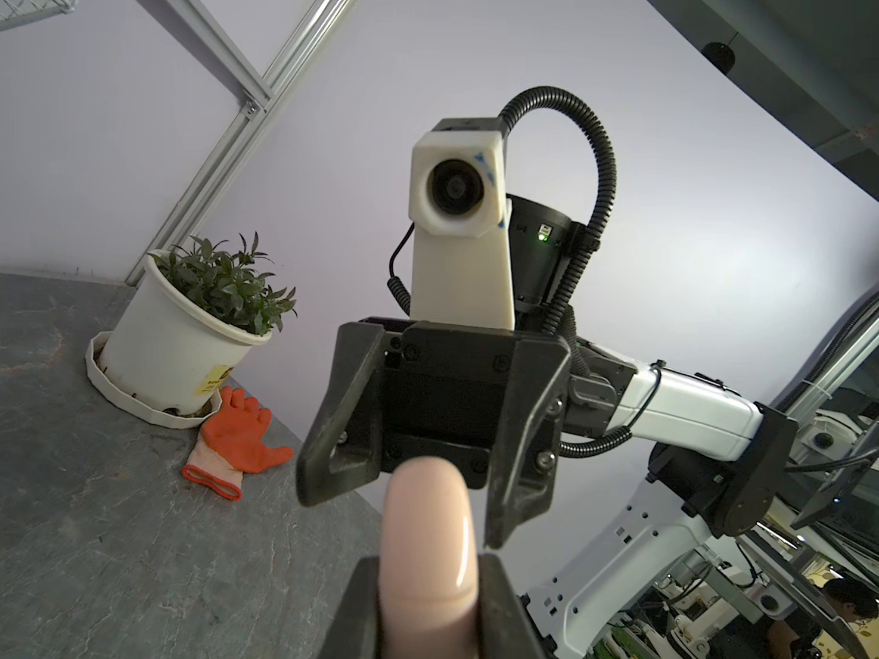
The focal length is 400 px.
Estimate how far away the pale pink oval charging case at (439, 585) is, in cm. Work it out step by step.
Actual size ~ 1.9 cm
Opposite edges: (378, 585), (478, 585)
Apparent size = 478 - 378 = 100 px
Depth = focal length * actual size / apparent size = 400 * 1.9 / 100 = 7.6 cm
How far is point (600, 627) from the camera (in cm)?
41.2
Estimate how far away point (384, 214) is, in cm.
73.2
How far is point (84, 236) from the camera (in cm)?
59.8
